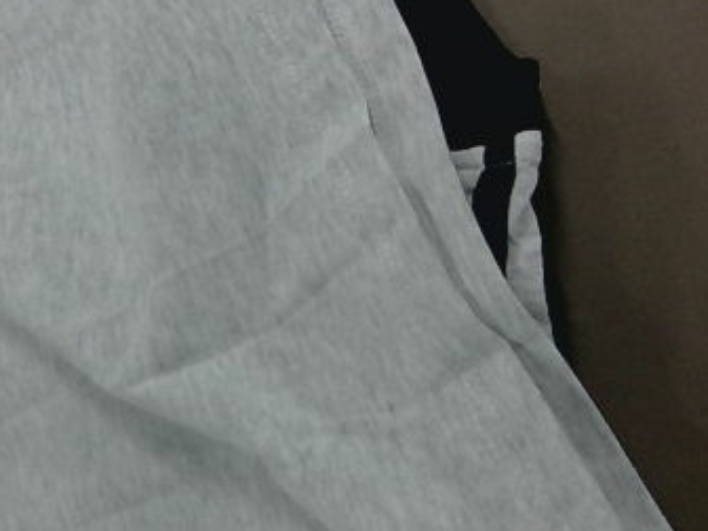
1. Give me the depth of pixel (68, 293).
31.2 cm
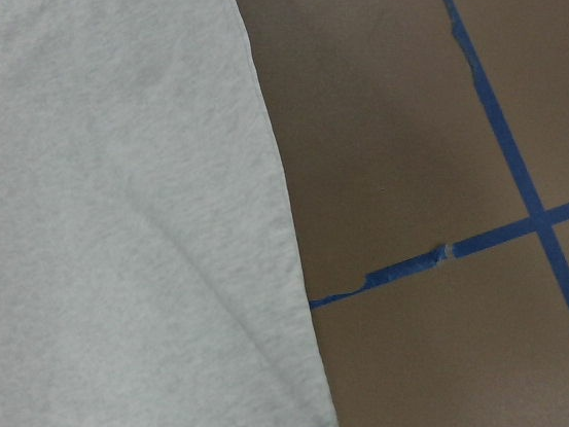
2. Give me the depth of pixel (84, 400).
34.1 cm
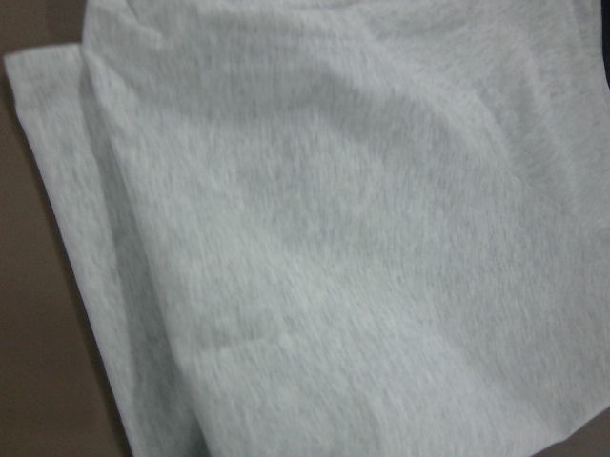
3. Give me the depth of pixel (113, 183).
17.4 cm
